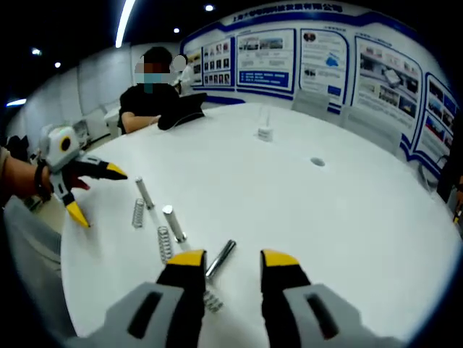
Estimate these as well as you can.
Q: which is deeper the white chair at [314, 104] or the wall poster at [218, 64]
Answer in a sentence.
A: Comparing how far the white chair at [314, 104] and the wall poster at [218, 64] are from the camera, the farther is the wall poster.
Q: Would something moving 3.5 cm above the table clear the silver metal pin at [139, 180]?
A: No.
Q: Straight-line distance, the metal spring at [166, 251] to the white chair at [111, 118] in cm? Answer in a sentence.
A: The estimated distance from the white chair at [111, 118] to the metal spring at [166, 251] is 206.9 cm.
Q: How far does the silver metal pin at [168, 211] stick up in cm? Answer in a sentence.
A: The silver metal pin at [168, 211] stands 5.7 cm high.
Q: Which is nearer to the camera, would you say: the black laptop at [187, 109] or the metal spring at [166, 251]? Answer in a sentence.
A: Of the black laptop at [187, 109] and the metal spring at [166, 251], the camera is closer to the metal spring.
